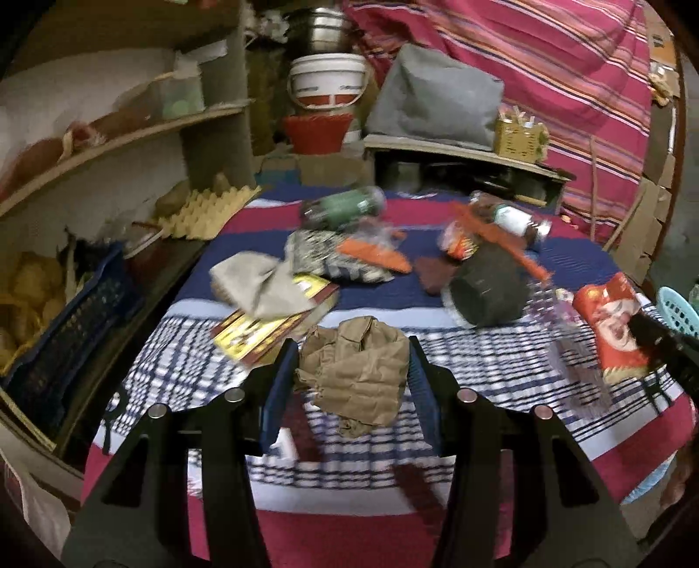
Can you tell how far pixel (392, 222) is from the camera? approximately 43.1 cm
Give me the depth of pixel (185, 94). approximately 44.0 cm
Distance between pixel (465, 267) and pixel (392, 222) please approximately 21.2 cm
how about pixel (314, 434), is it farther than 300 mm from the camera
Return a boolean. false
